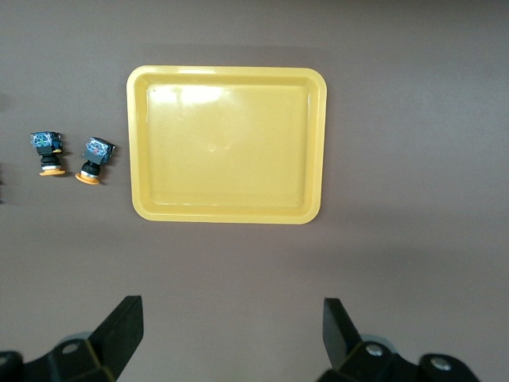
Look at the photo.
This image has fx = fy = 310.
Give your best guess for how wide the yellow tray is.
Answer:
approx. 335 millimetres
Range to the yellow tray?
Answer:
approx. 553 millimetres
